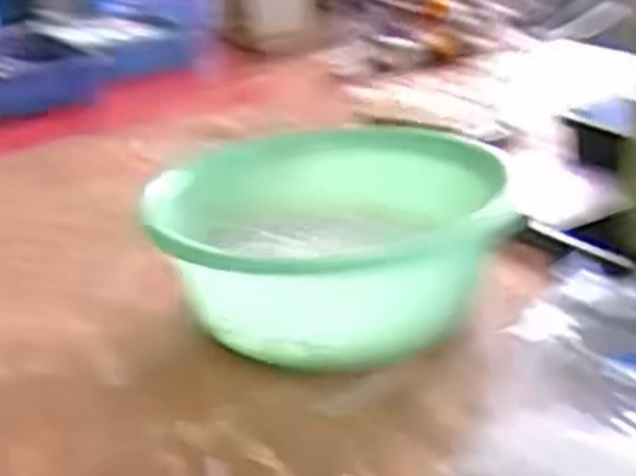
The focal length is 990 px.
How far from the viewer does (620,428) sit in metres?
0.62

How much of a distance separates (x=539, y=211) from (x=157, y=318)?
0.52 meters

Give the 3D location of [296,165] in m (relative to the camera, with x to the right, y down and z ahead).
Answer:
(-0.022, -0.074, 1.015)

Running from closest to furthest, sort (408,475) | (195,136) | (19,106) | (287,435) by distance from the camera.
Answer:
(408,475) < (287,435) < (195,136) < (19,106)

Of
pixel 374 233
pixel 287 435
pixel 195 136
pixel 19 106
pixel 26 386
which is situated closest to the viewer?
pixel 287 435

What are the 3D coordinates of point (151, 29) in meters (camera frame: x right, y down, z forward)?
(-0.346, -0.435, 2.077)

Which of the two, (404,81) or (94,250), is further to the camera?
(404,81)

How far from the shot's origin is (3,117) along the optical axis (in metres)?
1.77

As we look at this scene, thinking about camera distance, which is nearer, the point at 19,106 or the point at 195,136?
the point at 195,136

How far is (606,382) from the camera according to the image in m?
0.64

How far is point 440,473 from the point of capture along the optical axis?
2.083 ft

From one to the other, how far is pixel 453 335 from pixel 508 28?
1082 millimetres

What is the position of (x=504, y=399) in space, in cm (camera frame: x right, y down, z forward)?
(12.8, 11.1, 67.9)

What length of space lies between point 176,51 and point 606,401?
134.7 cm

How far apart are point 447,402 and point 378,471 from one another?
0.08 metres

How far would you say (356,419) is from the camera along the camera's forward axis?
2.380 feet

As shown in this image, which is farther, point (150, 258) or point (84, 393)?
point (150, 258)

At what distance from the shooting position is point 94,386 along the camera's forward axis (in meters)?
0.78

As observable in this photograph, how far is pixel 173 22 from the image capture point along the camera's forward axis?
1.97m

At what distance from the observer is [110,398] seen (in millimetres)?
772

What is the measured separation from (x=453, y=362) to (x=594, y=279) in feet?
0.41

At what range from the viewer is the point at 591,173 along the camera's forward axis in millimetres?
1146

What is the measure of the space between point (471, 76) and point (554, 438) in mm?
1226
